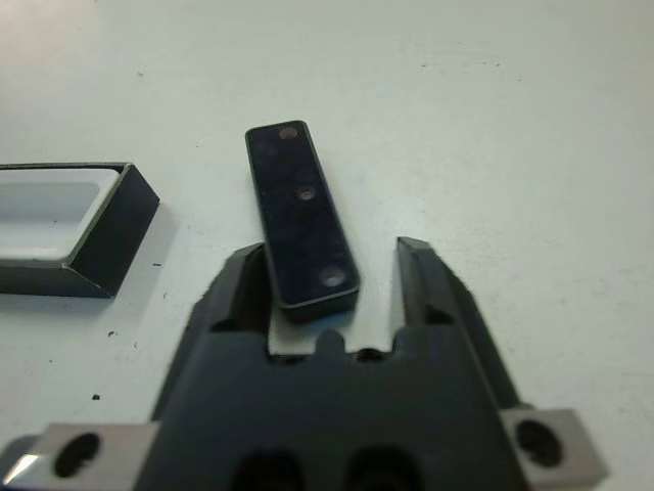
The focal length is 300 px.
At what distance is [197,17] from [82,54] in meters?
0.089

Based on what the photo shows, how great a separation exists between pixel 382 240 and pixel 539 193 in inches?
2.76

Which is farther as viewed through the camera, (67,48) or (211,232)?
(67,48)

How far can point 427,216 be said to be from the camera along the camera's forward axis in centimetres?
12.1

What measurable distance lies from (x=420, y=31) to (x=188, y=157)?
0.182 metres

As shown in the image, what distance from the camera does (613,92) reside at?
0.166 m

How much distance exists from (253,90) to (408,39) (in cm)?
11.3

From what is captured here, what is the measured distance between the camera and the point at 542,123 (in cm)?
15.1

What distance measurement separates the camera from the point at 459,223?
118 mm

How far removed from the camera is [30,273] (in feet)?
0.308

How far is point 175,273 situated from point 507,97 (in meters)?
0.186

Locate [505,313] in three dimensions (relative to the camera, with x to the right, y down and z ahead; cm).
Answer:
(5.4, 1.6, 9.8)

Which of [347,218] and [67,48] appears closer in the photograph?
[347,218]

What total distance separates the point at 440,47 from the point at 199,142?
0.539ft

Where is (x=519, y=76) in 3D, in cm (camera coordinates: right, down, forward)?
(10.7, -10.9, 17.6)

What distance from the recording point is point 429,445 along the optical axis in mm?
43

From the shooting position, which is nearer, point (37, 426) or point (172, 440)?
point (172, 440)

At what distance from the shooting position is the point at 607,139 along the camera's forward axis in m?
0.144

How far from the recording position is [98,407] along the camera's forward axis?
86 mm

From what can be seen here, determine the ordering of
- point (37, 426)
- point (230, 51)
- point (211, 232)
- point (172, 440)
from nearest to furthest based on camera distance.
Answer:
point (172, 440), point (37, 426), point (211, 232), point (230, 51)

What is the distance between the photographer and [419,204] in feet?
0.408

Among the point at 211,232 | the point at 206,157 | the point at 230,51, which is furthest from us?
the point at 230,51

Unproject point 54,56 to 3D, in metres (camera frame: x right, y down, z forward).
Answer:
(-0.210, -0.153, 0.215)
